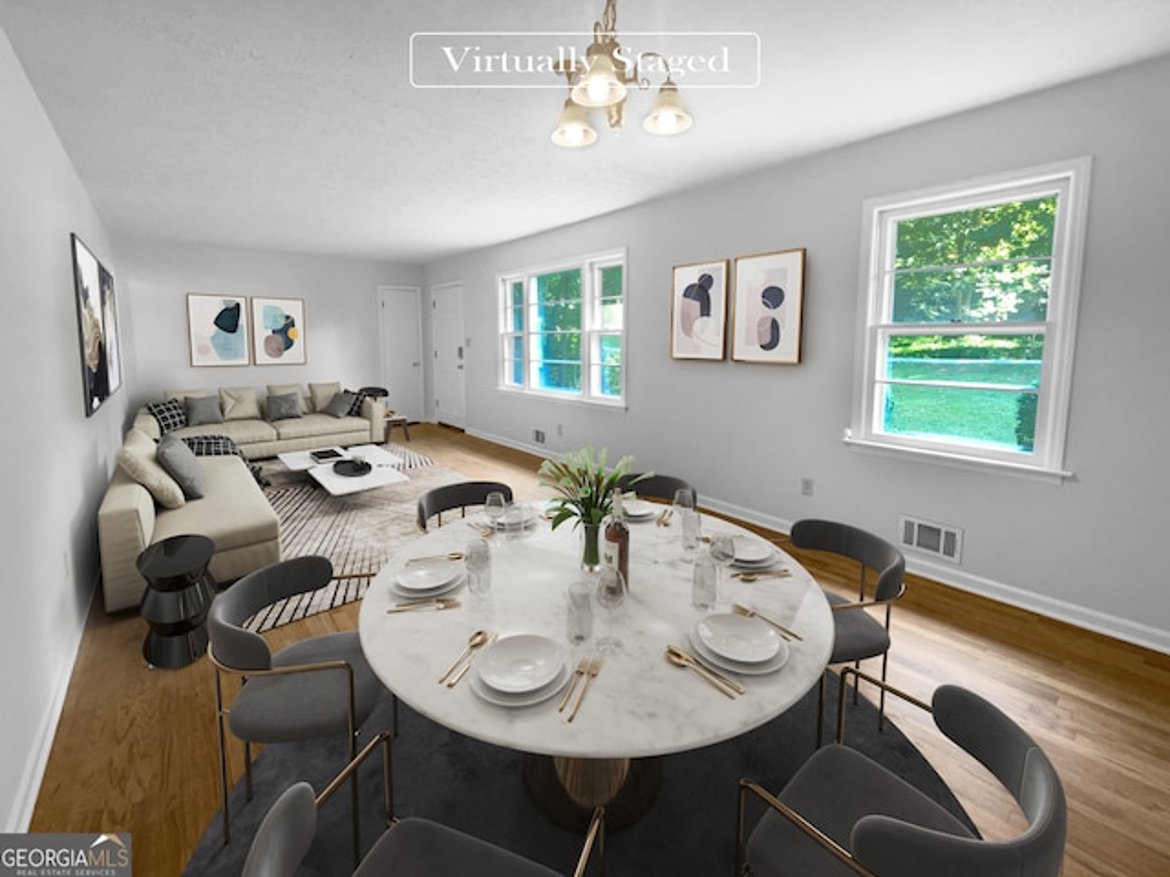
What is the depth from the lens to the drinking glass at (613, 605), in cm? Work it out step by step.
Edge pixels: (610, 566), (610, 656)
True size parallel to the image plane ≈ 22.4 cm
Size in pixels = 656 - 566 = 90 px
Focal length ≈ 570 px
Distance = focal length × true size / size in pixels = 570 × 22.4 / 90 = 141.9 cm
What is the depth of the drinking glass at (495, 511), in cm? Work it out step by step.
Edge pixels: (497, 491), (493, 531)
True size parallel to the image plane ≈ 14.7 cm
Size in pixels = √((497 - 493)² + (531 - 491)²) = 40 px
Distance = focal length × true size / size in pixels = 570 × 14.7 / 40 = 209.5 cm
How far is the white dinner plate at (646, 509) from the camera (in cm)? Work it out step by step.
Edge pixels: (623, 508), (664, 508)
True size parallel to the image plane ≈ 16.5 cm
Size in pixels = 664 - 623 = 41 px
Distance = focal length × true size / size in pixels = 570 × 16.5 / 41 = 229.4 cm
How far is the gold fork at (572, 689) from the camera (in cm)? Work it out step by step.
Edge pixels: (587, 659), (559, 712)
True size parallel to the image plane ≈ 13.3 cm
Size in pixels = √((587 - 559)² + (712 - 659)²) = 60 px
Distance = focal length × true size / size in pixels = 570 × 13.3 / 60 = 126.3 cm
